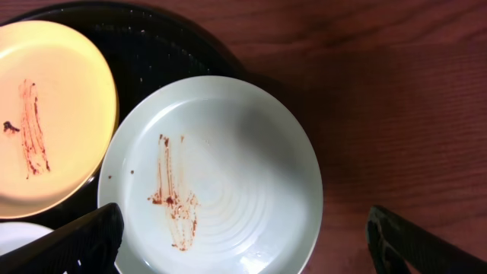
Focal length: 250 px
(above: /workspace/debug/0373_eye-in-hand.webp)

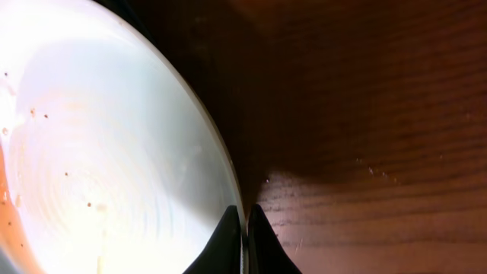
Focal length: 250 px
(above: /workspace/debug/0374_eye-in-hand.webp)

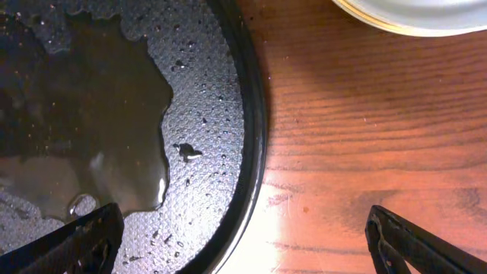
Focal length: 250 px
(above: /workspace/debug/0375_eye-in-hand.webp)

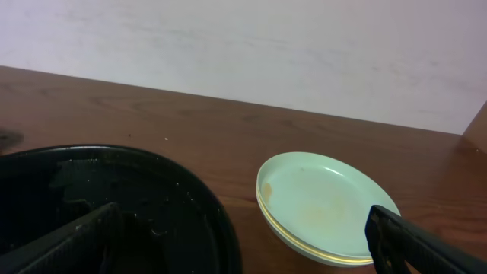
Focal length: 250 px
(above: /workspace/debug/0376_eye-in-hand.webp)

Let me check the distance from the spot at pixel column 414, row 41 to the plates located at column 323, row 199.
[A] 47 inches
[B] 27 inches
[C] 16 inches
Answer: [C]
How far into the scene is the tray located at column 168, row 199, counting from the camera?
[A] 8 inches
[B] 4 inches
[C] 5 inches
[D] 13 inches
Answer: [D]
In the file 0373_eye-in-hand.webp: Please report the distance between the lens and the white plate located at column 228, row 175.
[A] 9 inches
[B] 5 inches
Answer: [A]
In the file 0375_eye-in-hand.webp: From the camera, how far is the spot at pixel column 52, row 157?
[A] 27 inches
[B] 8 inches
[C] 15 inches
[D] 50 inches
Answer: [B]
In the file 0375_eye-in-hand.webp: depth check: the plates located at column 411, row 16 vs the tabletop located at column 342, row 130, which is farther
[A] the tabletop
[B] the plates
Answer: [A]
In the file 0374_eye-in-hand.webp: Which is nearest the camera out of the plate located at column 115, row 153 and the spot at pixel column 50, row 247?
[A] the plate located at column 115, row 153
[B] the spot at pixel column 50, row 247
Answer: [A]
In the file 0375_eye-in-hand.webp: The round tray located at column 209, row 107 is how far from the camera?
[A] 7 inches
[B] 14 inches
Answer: [A]
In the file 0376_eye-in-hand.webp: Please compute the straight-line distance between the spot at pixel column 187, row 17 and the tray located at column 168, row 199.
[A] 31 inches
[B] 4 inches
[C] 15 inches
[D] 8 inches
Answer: [C]
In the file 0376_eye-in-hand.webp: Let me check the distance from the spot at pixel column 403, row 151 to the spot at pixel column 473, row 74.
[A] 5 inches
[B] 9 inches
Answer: [B]
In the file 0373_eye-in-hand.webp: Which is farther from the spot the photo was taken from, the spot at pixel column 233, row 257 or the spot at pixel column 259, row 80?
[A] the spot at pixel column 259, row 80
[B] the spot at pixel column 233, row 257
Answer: [A]
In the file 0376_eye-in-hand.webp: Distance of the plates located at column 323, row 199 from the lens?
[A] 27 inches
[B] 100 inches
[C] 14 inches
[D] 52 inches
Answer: [C]
